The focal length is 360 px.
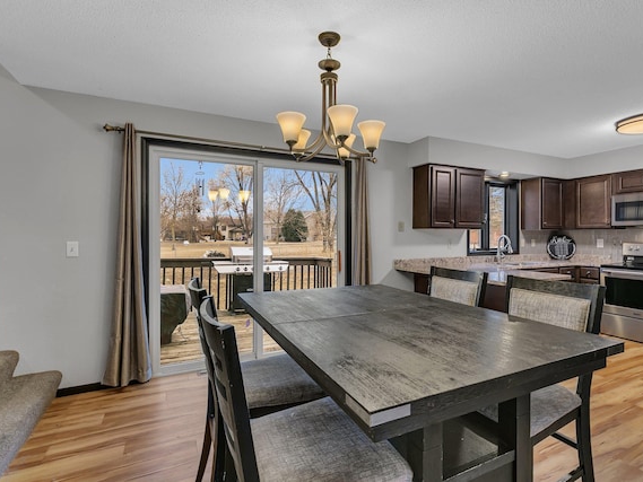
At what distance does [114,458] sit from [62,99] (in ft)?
8.44

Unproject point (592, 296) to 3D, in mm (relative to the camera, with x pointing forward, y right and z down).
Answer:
(1615, 1240, 253)

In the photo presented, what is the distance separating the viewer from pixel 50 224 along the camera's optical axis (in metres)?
2.81

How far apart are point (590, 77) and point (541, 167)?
259 cm

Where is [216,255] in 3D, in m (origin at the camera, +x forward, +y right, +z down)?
(3.50, -1.00, 0.14)

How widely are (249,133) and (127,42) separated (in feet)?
4.65

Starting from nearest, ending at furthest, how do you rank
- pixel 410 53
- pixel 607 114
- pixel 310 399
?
pixel 310 399
pixel 410 53
pixel 607 114

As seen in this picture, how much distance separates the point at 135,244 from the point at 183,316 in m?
0.86

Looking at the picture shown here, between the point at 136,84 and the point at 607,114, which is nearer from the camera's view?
the point at 136,84

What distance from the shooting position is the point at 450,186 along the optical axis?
163 inches

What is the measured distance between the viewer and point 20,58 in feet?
7.67

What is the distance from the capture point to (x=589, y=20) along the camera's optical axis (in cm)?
184

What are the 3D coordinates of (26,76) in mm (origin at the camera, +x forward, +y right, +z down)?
(2590, -2055, -1151)

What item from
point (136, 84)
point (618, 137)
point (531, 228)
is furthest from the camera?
point (531, 228)

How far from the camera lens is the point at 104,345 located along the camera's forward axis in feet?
9.74

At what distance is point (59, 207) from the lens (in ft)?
9.31

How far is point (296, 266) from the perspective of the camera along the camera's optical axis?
384 centimetres

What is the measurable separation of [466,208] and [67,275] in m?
3.99

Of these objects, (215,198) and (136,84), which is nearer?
(136,84)

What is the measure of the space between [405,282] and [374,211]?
93 cm

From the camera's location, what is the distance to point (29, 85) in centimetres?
274

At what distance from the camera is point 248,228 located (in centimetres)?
357

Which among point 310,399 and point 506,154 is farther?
point 506,154
